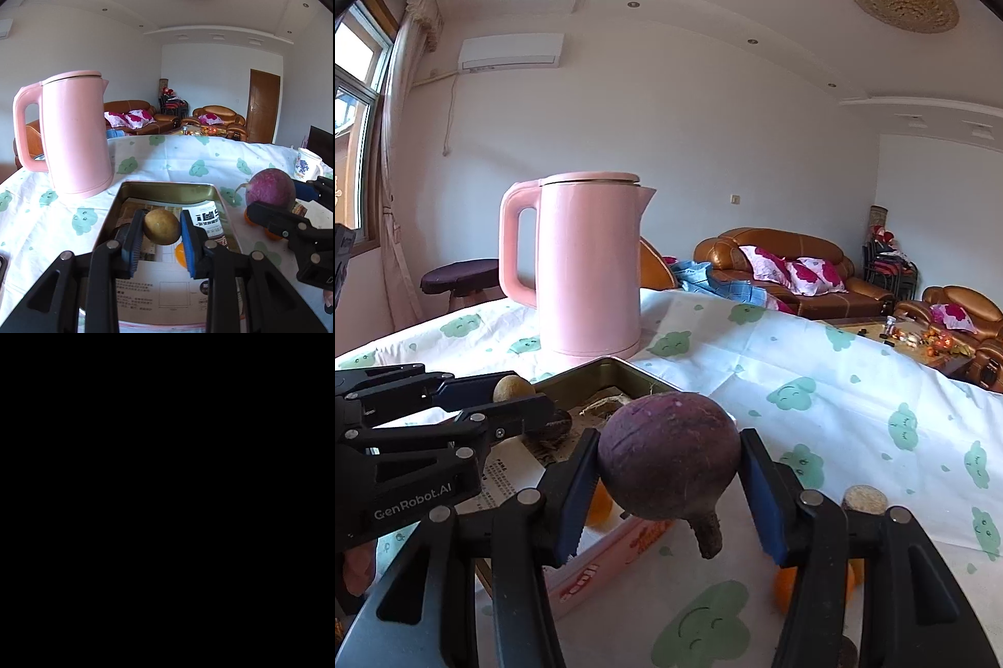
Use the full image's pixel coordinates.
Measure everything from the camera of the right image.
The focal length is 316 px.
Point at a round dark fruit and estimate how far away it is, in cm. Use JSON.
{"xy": [669, 454], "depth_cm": 9.0}
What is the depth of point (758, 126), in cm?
240.8
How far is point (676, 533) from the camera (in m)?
0.18
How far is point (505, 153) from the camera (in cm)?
174.9
